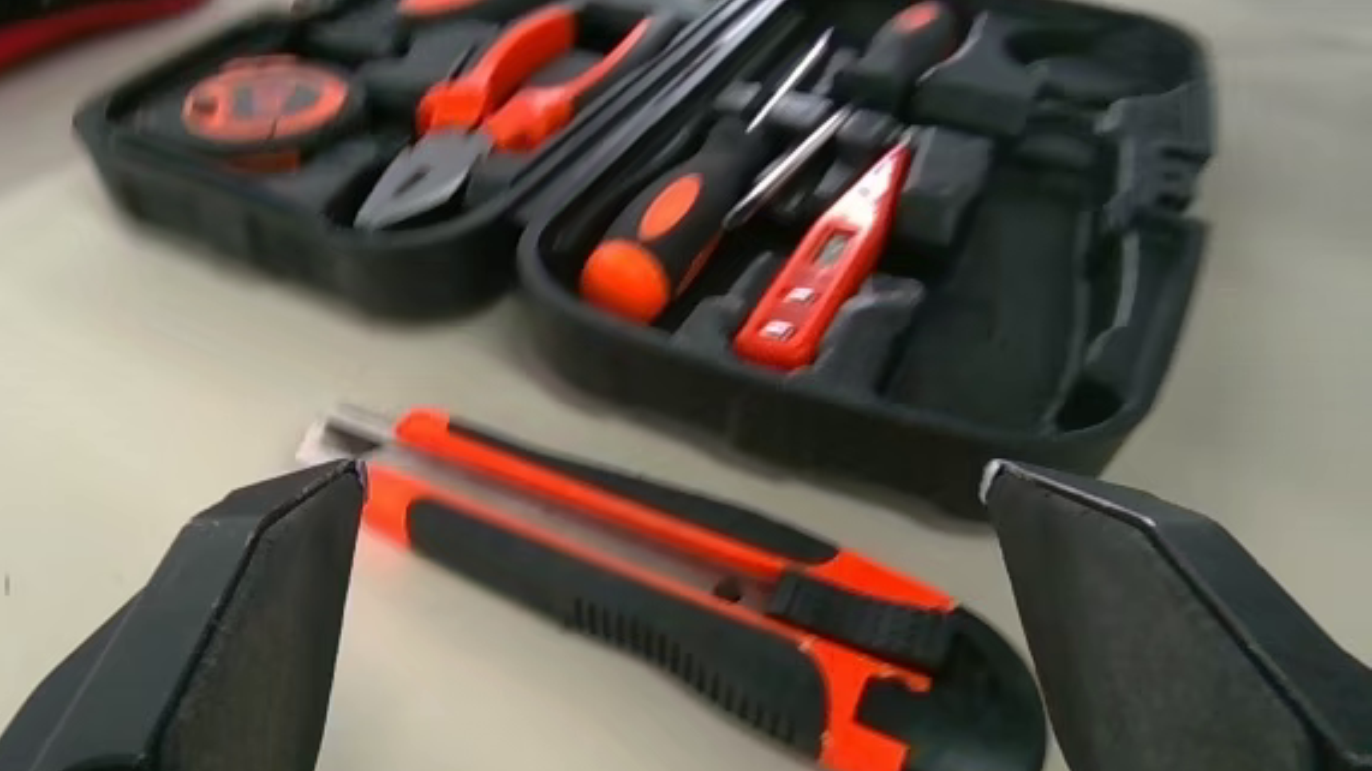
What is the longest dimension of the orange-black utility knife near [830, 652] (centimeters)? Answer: 13.6
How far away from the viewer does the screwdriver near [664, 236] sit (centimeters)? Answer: 22.5
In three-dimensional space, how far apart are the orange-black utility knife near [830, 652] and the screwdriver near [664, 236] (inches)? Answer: 4.4
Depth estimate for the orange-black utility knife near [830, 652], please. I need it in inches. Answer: 6.1
